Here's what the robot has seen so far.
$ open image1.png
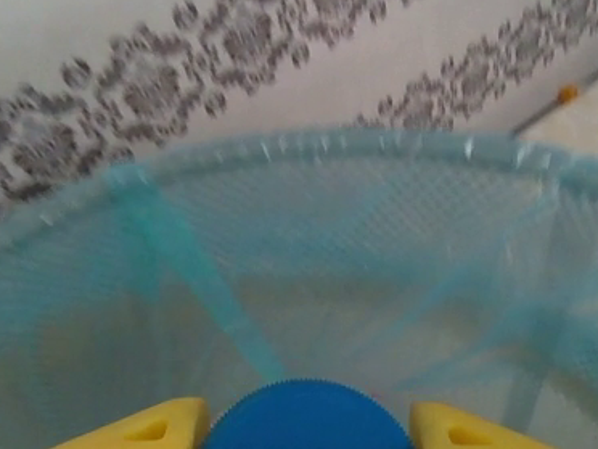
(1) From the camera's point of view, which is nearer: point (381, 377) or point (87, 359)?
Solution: point (87, 359)
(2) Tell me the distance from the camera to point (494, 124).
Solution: 21.4 inches
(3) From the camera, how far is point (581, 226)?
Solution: 5.9 inches
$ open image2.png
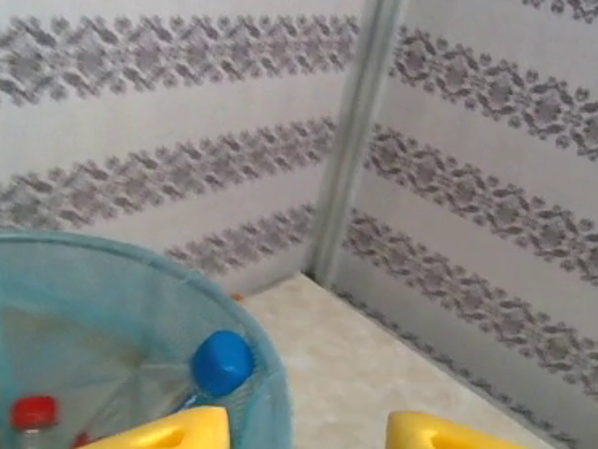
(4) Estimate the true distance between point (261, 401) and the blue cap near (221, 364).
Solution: 1.3 inches
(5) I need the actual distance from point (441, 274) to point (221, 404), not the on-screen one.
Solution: 22.4 inches
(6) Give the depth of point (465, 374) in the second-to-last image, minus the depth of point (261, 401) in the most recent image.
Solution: -3.8 inches
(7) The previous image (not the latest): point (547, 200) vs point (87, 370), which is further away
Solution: point (87, 370)
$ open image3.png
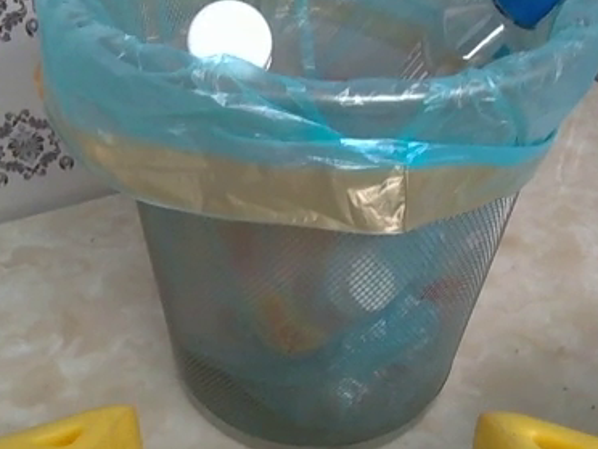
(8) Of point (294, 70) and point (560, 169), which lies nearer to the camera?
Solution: point (294, 70)
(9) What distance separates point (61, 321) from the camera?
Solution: 19.9 inches
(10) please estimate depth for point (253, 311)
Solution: 12.8 inches
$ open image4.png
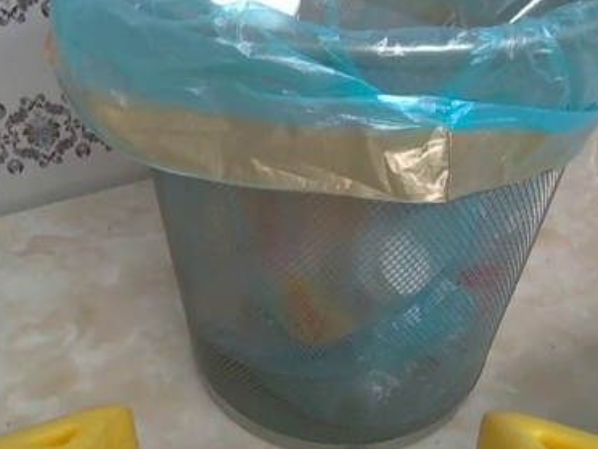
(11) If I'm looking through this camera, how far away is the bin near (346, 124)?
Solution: 8.1 inches
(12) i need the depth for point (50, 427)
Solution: 3.3 inches
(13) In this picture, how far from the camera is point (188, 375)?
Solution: 17.4 inches
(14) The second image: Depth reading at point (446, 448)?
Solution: 3.2 inches
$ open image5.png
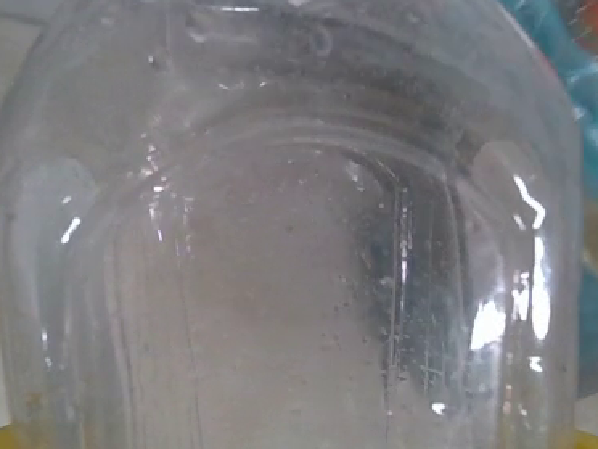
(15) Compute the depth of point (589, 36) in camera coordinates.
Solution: 11.6 inches
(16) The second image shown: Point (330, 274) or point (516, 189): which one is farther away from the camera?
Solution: point (330, 274)
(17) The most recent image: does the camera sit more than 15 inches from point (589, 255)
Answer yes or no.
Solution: no
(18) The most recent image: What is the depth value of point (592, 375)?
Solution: 14.9 inches
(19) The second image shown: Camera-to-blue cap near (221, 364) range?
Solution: 12.9 inches
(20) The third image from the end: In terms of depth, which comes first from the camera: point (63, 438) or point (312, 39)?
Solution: point (63, 438)
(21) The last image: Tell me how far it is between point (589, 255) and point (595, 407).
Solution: 12.0 inches
